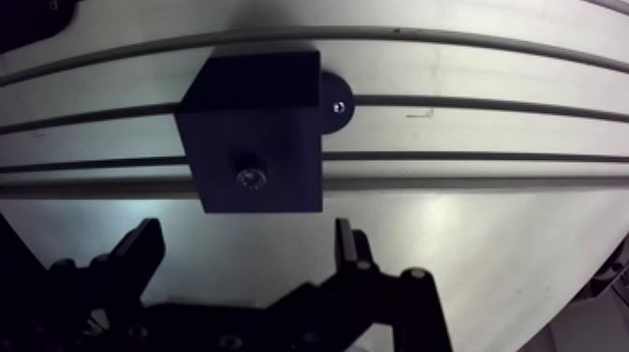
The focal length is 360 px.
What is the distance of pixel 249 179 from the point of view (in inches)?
7.57

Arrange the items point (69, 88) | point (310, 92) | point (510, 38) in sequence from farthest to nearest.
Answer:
1. point (69, 88)
2. point (510, 38)
3. point (310, 92)

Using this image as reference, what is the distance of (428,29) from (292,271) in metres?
0.27

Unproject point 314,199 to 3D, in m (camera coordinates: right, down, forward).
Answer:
(0.002, 0.008, 0.209)

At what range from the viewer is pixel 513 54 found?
21.0 cm

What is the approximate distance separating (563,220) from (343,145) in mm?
259

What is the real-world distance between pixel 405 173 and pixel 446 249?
4.39 inches

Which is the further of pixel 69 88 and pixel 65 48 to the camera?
pixel 69 88

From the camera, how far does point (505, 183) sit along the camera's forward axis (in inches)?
11.42

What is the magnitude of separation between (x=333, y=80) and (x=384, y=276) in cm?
14.4

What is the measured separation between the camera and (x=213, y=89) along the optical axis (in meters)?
0.19

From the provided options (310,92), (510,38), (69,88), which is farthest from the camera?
(69,88)

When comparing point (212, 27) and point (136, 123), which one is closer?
point (212, 27)

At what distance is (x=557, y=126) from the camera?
24.9cm

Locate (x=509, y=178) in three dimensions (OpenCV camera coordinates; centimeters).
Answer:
(18.1, -0.7, 29.1)

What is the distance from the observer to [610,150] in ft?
0.86

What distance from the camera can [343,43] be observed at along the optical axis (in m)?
0.21

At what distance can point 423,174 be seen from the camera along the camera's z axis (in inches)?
11.43

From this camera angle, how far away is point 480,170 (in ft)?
0.94

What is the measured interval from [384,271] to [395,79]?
0.701 feet

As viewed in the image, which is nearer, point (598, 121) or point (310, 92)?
point (310, 92)

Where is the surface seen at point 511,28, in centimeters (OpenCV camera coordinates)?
(13.5, -10.6, 19.6)

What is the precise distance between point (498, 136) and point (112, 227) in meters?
0.37
